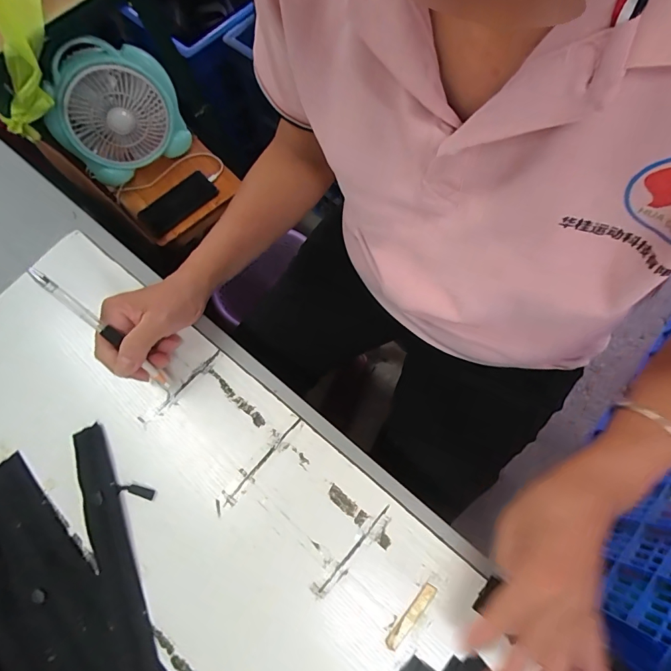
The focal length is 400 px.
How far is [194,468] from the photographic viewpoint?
15.37 inches

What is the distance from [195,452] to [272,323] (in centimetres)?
23.5

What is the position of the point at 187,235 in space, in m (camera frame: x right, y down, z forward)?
(-0.314, -0.213, 0.857)

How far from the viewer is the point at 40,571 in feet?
1.174

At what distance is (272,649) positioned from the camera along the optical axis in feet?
1.112

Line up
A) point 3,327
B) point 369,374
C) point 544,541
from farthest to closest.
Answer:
point 369,374
point 3,327
point 544,541

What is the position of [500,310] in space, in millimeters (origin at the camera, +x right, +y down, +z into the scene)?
(127, -19, 310)

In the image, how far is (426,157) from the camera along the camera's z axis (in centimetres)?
26.2

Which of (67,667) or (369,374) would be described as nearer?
(67,667)

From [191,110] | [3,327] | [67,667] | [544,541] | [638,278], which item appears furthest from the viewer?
[191,110]

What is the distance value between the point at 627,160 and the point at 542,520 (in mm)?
248

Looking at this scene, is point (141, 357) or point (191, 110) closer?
point (141, 357)

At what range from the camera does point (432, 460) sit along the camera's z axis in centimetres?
51.0

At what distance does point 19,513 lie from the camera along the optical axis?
1.247 feet

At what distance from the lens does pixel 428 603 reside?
0.341 metres

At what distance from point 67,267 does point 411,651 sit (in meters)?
0.522

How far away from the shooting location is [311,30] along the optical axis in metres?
0.262

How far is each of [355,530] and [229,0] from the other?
1.328 meters

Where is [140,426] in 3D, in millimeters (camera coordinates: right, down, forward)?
(-195, 92, 403)

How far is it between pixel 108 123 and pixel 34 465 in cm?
66.9

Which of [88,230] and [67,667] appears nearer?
[67,667]

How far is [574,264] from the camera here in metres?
0.244

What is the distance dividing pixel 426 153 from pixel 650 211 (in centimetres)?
12.8
